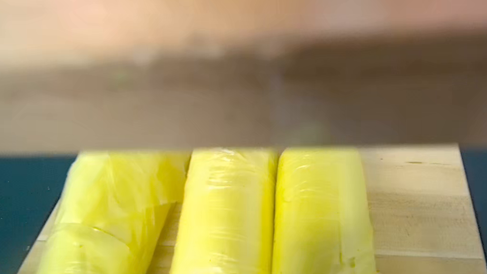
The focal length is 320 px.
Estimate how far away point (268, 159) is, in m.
0.184
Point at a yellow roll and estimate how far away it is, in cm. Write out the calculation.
Position in the image: (223, 247)
Edges: (172, 263), (269, 268)
Size in pixels = √((269 - 172)² + (268 - 263)²) = 97 px
True size ≈ 4.7 cm
Depth = focal length × true size / size in pixels = 320 × 4.7 / 97 = 15.5 cm
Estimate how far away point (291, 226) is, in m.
0.152
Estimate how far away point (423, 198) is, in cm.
20.2
